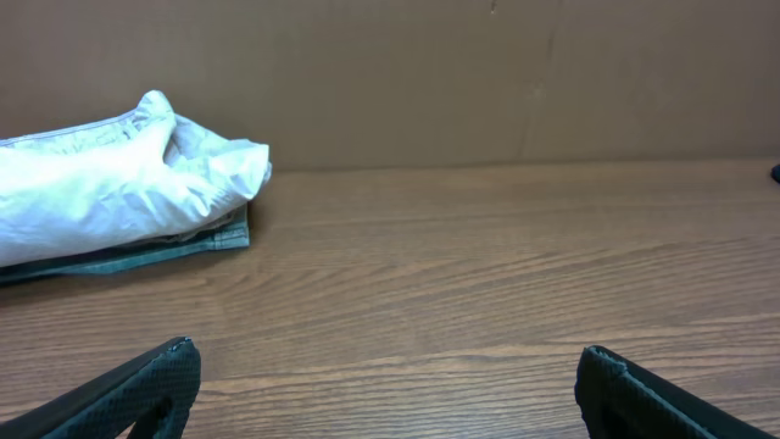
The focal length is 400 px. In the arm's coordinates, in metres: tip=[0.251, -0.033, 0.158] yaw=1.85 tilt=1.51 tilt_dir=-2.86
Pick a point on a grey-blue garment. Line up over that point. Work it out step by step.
Grey-blue garment: pixel (115, 260)
Where the gripper would land: below the picture
Error right in the picture ≈ -0.259 m
Error up in the picture ≈ 0.241 m
Picture right, in the arm's axes = (cos(yaw), sin(yaw)) = (cos(1.85), sin(1.85)) = (-0.276, 0.961)
Picture up, in the arm's axes = (-sin(yaw), cos(yaw)) = (-0.961, -0.276)
Move = error right × picture right + error up × picture up = -0.259 × (-0.276, 0.961) + 0.241 × (-0.961, -0.276) = (-0.160, -0.315) m
Target = tip + move = (0.251, -0.033) + (-0.160, -0.315) = (0.091, -0.348) m
Length of the move = √((-0.160)² + (-0.315)²) = 0.353 m
Already lined up (within 0.02 m)? 0.353 ≥ 0.02, so no
